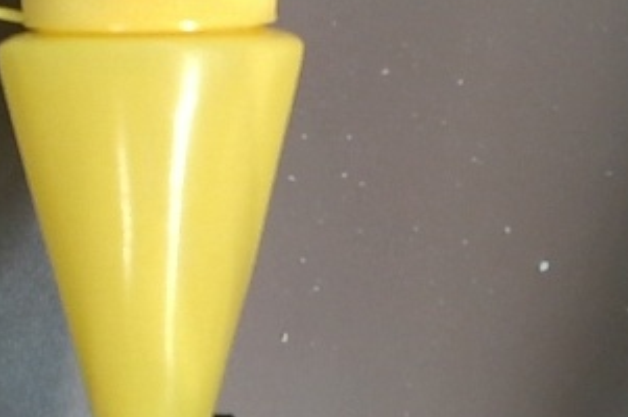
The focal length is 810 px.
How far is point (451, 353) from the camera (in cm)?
33.0
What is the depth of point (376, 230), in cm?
27.7
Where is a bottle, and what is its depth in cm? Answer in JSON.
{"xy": [149, 78], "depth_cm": 10.8}
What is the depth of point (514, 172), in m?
0.30
